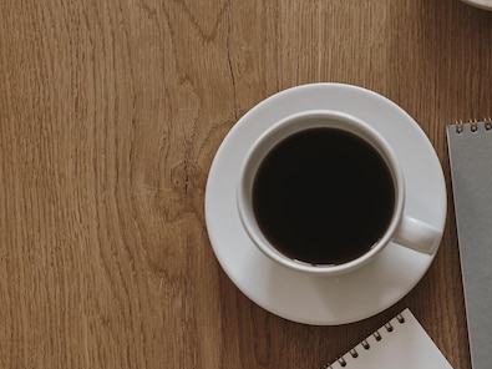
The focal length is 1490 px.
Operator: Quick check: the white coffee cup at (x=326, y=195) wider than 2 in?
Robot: yes
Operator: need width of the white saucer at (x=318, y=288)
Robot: 5.6 in
